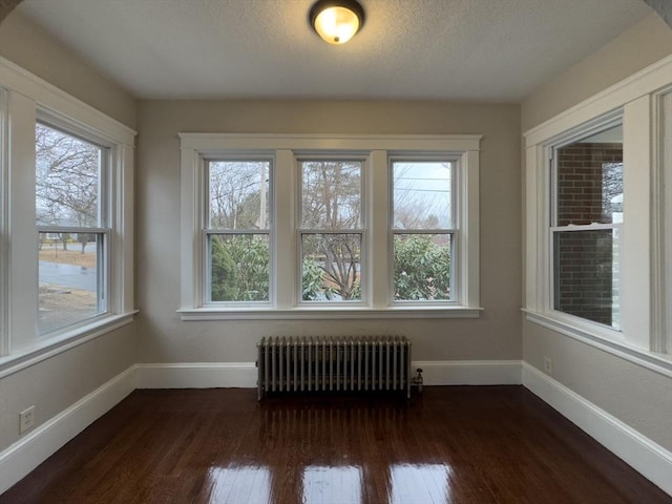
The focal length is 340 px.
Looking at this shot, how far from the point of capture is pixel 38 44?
1986 millimetres

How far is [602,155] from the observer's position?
91.3 inches

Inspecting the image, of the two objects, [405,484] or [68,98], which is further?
[68,98]

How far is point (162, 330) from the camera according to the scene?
2.95 metres

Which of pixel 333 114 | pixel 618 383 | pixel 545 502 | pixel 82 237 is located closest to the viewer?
pixel 545 502

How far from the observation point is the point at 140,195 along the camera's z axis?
9.56 ft

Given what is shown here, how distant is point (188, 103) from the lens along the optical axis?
2.92 m

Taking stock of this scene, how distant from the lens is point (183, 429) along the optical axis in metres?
2.32

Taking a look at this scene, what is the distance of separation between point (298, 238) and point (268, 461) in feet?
5.57

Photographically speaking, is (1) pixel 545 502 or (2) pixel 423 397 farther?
(2) pixel 423 397

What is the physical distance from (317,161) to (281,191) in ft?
1.43

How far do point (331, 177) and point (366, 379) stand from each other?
1.76 m

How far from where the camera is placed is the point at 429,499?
1.71 m

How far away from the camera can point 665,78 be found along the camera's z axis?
1773 millimetres

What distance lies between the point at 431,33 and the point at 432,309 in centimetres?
207

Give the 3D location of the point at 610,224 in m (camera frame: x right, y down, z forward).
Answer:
(1.80, -0.18, 2.22)

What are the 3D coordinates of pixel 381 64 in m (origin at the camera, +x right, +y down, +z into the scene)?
(0.32, -1.30, 2.35)

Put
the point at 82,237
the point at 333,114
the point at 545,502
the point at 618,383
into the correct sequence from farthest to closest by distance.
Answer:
the point at 333,114
the point at 82,237
the point at 618,383
the point at 545,502

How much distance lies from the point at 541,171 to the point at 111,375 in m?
3.81

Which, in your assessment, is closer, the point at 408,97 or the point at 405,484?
the point at 405,484

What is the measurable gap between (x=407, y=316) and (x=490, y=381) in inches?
37.4

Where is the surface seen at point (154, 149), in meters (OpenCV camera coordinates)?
(-1.56, -0.88, 2.92)

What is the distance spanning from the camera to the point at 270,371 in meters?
2.75
